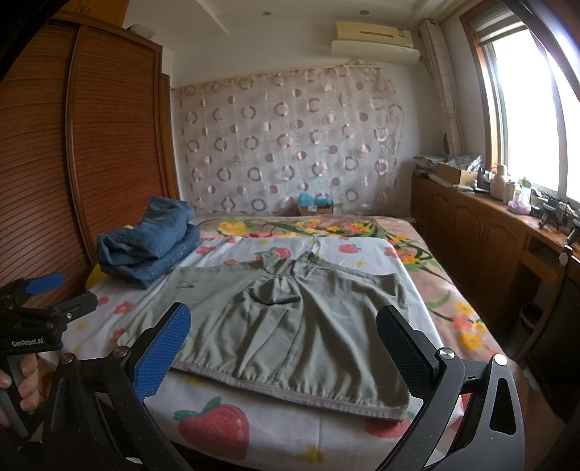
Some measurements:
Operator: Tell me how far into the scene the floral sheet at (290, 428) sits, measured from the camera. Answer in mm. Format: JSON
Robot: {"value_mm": 151}
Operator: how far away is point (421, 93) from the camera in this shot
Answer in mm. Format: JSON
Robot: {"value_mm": 1564}
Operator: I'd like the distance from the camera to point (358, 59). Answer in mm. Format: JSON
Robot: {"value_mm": 1536}
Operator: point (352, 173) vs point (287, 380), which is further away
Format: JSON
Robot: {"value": "point (352, 173)"}
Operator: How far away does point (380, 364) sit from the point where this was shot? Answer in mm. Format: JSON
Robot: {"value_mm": 201}
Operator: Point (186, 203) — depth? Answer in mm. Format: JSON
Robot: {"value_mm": 558}
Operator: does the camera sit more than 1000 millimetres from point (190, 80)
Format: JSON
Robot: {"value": true}
